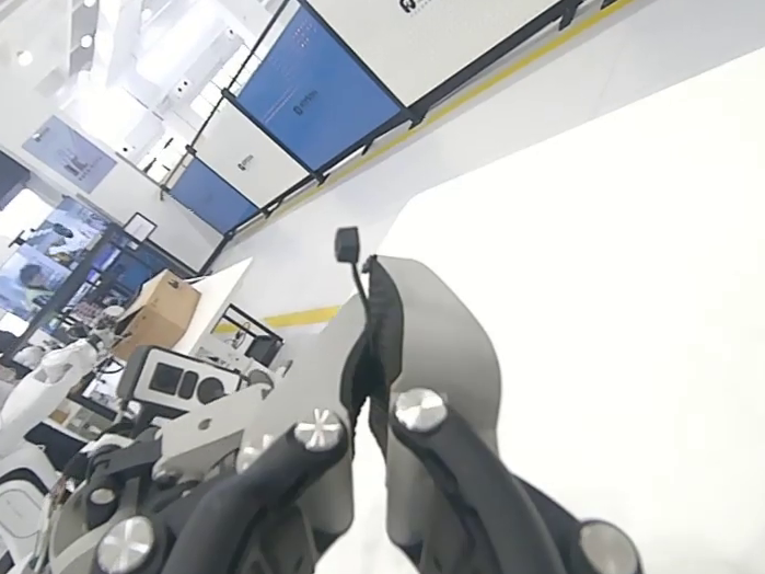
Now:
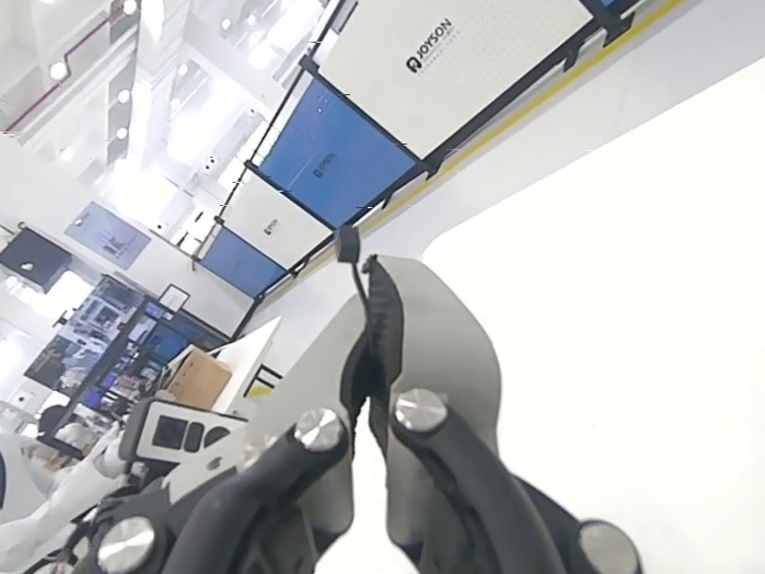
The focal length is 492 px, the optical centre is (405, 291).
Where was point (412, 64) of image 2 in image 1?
[405, 2]
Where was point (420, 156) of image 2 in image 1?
[406, 103]
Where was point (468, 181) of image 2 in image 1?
[454, 135]
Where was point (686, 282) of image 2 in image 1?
[648, 270]
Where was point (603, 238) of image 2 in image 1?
[579, 219]
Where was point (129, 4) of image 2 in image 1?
out of view
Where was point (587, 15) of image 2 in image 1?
out of view
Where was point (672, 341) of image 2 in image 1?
[628, 323]
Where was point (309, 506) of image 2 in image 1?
on the gripper
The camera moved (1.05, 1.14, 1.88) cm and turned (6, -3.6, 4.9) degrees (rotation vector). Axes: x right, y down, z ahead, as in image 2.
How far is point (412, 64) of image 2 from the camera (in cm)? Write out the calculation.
Same point in image 1: (405, 2)
Lens distortion: small
Without the rotation = (405, 2) rotated by (-6, 3.6, -4.9) degrees = (414, 67)
Disparity in y = 67 - 64 = 3 px, too small to triangulate
Depth by eye ≈ 278.0 cm
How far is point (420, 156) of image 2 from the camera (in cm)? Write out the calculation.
Same point in image 1: (406, 103)
Lens distortion: small
Without the rotation = (406, 103) rotated by (-6, 3.6, -4.9) degrees = (423, 159)
Disparity in x = 423 - 420 = 3 px, too small to triangulate
Depth by eye ≈ 326.3 cm
